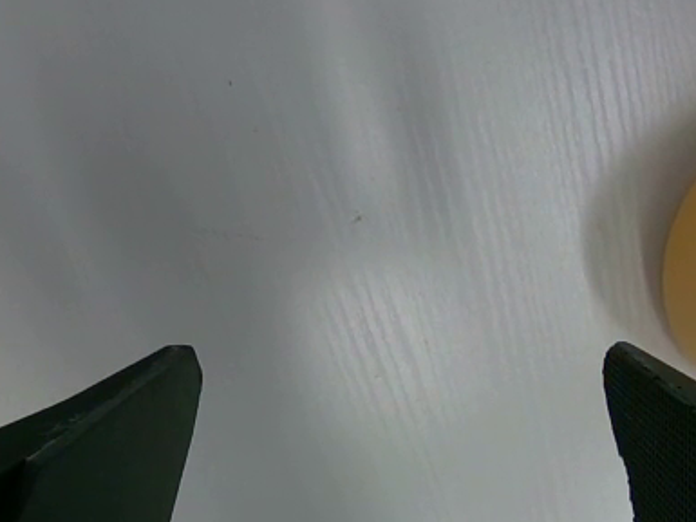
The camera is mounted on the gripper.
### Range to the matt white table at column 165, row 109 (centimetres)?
22.3

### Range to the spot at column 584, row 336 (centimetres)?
25.7

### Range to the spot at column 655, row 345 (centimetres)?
26.1

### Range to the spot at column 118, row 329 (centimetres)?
23.9

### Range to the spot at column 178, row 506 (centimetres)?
25.7

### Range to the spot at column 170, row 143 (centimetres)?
22.5

